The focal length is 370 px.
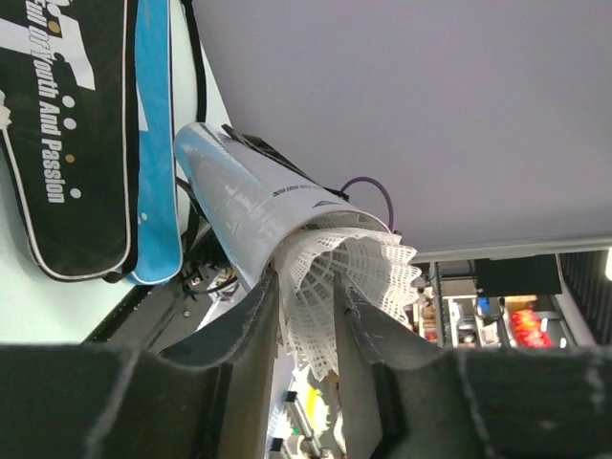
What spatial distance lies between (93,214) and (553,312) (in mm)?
5256

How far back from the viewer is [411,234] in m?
0.94

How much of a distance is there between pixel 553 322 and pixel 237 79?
492.9 cm

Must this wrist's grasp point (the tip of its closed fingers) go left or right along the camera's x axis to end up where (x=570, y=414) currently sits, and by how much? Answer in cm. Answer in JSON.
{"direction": "right", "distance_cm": 2.4}

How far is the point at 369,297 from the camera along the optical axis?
0.540ft

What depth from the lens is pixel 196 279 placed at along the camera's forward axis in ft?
2.03

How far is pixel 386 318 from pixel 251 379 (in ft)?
0.12

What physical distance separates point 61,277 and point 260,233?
0.32 metres

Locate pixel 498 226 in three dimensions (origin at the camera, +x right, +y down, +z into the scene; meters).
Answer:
(0.445, -0.015, 0.874)

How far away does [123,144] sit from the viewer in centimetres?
47.3

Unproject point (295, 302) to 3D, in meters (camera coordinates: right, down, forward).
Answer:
(-0.006, 0.032, 0.172)

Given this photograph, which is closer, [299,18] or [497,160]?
[299,18]

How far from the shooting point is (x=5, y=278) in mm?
359

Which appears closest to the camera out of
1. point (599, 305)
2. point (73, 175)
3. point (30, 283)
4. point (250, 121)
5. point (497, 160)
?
point (30, 283)

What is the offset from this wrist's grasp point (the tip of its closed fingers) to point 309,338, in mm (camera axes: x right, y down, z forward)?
(2, 28, 12)

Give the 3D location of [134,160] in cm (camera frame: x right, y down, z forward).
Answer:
(-23.4, -9.6, 49.7)

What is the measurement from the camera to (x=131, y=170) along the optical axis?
1.588 feet

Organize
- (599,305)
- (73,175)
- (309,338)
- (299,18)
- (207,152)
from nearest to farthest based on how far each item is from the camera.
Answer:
(309,338)
(207,152)
(73,175)
(299,18)
(599,305)

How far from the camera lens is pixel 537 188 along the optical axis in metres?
0.80

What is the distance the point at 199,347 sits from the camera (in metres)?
0.07

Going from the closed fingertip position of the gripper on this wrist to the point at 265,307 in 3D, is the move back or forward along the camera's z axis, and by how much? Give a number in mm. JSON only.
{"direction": "back", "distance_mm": 47}

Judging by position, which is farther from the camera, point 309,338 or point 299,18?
point 299,18

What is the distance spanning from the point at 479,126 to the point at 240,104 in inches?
20.40

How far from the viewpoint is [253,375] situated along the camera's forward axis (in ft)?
0.27

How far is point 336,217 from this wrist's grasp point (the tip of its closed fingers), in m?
0.03

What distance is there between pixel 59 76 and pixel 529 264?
1.06 meters

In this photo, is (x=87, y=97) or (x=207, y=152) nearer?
(x=207, y=152)
